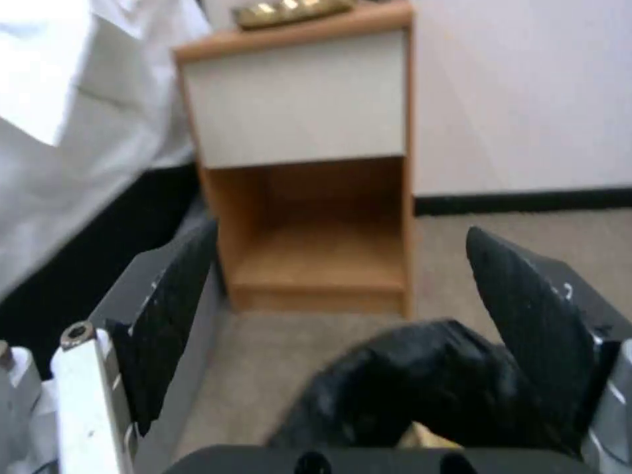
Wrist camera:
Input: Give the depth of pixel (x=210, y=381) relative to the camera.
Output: 63.4 cm
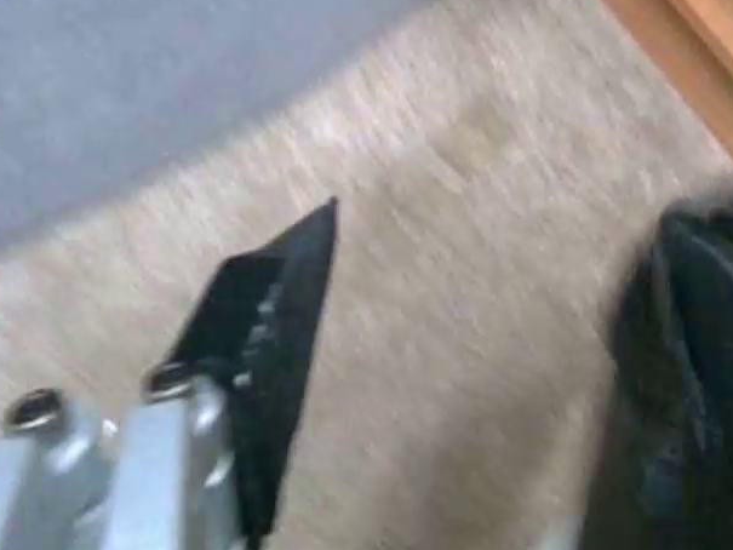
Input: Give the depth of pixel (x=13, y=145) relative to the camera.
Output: 31.3 cm
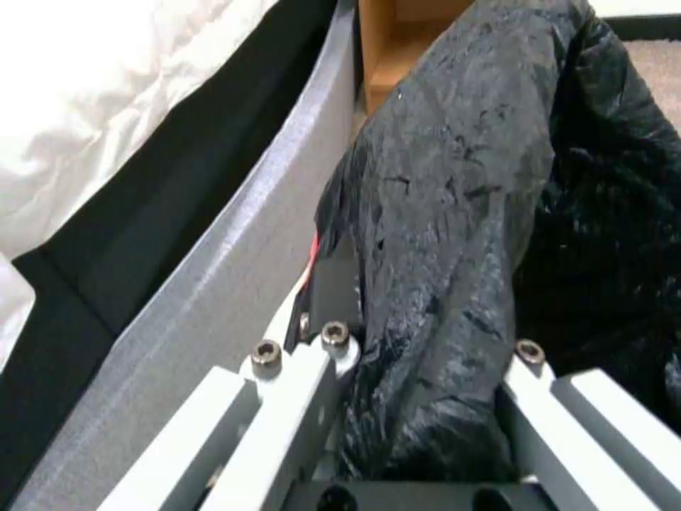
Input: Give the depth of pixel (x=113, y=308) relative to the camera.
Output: 37.0 cm
